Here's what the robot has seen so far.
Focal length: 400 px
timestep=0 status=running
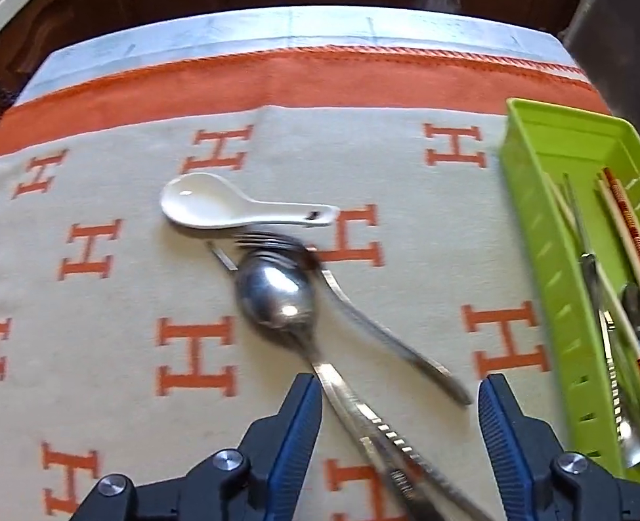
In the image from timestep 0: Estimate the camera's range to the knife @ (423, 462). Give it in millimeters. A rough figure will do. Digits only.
175
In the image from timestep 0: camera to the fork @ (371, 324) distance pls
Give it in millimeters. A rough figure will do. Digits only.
212
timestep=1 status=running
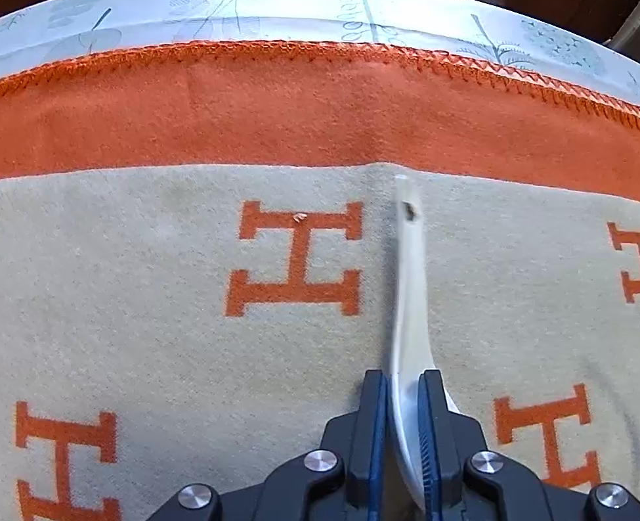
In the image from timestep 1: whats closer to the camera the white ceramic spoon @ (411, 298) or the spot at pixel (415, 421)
spot at pixel (415, 421)
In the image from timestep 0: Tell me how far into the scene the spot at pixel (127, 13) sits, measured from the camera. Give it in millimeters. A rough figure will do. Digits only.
706
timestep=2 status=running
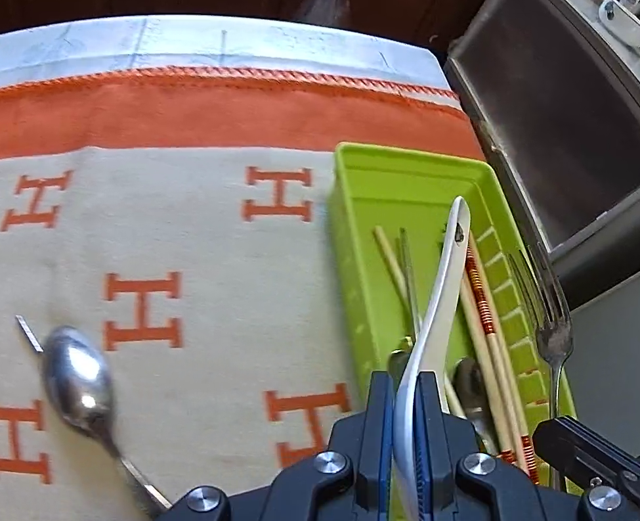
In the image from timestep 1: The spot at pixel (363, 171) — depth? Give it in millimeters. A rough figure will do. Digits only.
162
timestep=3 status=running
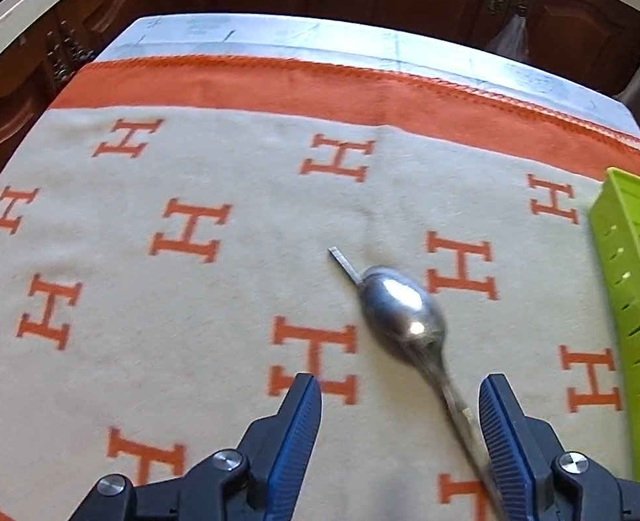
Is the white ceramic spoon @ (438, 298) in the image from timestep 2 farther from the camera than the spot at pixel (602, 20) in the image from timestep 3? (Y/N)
N
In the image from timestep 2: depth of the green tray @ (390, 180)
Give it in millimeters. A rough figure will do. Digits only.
268
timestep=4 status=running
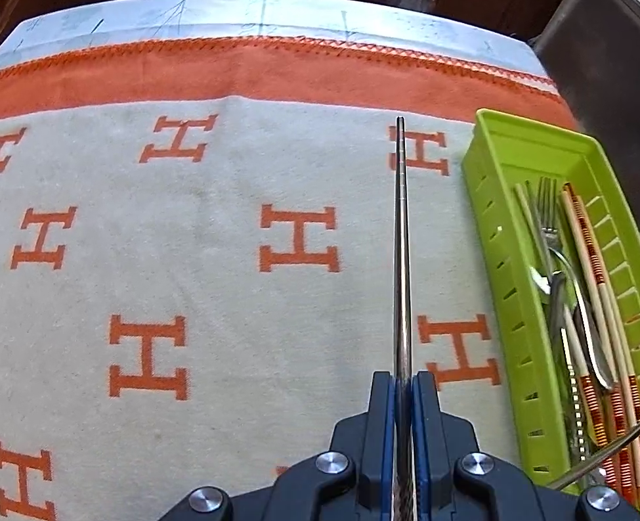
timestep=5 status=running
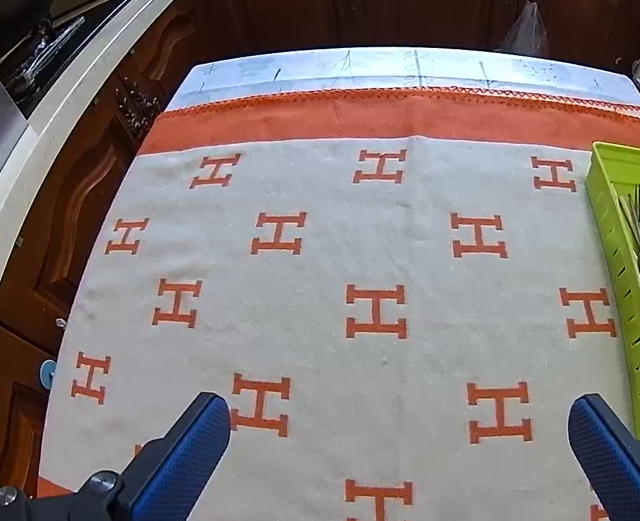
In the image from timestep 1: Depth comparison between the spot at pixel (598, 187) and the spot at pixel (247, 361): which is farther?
spot at pixel (598, 187)
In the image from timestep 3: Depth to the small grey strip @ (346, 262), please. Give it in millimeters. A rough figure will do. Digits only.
239
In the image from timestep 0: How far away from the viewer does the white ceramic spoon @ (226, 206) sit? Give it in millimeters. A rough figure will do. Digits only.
249
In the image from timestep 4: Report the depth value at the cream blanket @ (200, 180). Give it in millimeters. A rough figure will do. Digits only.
250
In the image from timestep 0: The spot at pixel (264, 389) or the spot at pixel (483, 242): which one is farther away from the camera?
spot at pixel (483, 242)
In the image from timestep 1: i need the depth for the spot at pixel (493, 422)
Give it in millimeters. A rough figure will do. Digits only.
122
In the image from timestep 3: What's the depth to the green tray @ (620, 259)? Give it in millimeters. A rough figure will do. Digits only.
225
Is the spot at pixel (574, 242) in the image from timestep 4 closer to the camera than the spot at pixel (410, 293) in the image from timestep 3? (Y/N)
N
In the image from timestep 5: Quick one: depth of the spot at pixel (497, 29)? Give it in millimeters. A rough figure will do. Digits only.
791
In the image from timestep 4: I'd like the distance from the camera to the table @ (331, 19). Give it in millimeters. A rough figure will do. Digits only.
366
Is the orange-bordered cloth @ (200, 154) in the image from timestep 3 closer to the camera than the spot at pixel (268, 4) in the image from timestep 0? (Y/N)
Y
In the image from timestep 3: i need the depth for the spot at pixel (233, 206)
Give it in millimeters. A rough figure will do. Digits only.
259
